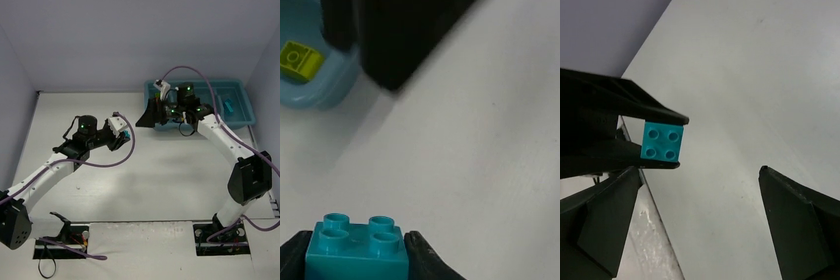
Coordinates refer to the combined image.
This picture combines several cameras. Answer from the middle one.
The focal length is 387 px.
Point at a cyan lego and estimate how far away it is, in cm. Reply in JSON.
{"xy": [358, 266], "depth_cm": 11.1}
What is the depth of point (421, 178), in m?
0.368
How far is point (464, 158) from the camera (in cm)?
36.7
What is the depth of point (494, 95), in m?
0.384
